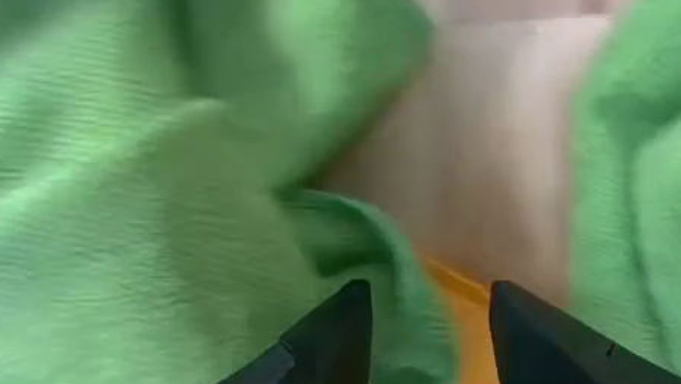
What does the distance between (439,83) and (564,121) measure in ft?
0.10

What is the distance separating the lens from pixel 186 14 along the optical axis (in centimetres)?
11.8

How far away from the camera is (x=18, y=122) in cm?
9.5

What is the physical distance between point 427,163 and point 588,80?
0.136 feet

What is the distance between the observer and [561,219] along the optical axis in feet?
0.38

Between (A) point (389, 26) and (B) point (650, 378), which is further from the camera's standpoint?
(A) point (389, 26)

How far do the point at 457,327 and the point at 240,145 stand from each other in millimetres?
67

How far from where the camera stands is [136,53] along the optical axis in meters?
0.10

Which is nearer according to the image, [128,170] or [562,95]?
[128,170]

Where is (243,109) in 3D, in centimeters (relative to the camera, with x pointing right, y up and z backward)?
(-2.1, 1.8, -11.1)

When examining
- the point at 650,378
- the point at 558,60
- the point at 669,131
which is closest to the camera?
the point at 650,378

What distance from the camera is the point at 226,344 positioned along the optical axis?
0.313 feet

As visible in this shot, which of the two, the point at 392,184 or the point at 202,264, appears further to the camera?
the point at 392,184

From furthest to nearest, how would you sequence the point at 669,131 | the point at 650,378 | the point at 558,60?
the point at 558,60, the point at 669,131, the point at 650,378

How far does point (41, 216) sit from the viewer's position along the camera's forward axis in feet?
0.29

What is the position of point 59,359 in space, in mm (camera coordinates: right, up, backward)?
(-50, -30, -91)

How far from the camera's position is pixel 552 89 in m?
0.12

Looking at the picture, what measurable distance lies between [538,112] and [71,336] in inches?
4.30

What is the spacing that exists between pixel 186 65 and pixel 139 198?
0.04 m

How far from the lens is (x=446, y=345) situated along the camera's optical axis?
0.11 metres

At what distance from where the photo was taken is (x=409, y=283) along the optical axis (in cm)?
11.2

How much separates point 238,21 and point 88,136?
41 millimetres

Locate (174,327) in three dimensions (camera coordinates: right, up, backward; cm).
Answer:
(-3.0, -2.5, -9.2)
